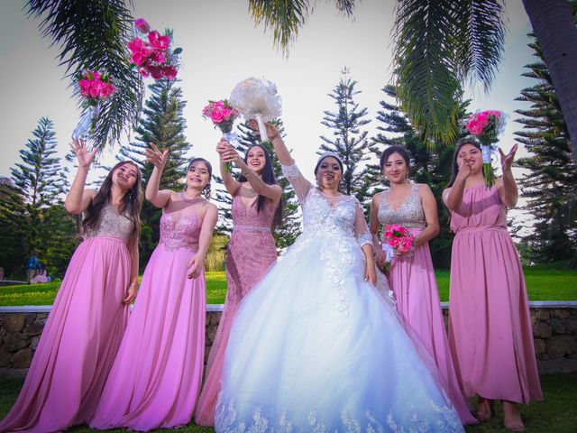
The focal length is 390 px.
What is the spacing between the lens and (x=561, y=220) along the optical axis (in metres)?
18.8

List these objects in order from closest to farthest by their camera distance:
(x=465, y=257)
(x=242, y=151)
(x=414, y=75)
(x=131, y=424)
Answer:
(x=131, y=424) < (x=465, y=257) < (x=414, y=75) < (x=242, y=151)

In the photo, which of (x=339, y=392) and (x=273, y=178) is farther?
(x=273, y=178)

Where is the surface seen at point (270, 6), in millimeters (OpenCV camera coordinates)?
(-224, -2542, 4766)

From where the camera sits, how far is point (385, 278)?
11.1ft

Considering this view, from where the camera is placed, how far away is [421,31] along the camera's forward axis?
17.6 feet

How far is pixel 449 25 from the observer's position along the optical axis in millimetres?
5430

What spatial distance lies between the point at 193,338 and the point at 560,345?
15.3 feet

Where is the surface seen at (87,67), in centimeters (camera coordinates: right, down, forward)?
(-269, -199, 524)

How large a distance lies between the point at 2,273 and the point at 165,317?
28.8 m

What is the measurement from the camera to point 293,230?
25.4 m

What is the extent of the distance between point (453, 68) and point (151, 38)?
4054 mm

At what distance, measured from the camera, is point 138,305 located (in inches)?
135

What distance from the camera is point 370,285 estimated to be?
298cm

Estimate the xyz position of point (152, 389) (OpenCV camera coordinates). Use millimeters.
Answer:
(-1106, 1408, 3205)

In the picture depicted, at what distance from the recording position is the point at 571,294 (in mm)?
7082

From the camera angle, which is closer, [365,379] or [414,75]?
[365,379]

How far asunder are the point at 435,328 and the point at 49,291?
8.23 m

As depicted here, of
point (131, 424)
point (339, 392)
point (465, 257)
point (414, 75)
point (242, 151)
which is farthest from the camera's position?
point (242, 151)

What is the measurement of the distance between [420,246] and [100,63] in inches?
188

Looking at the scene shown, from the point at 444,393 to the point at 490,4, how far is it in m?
5.09

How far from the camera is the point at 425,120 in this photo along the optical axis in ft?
18.1

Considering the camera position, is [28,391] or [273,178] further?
[273,178]
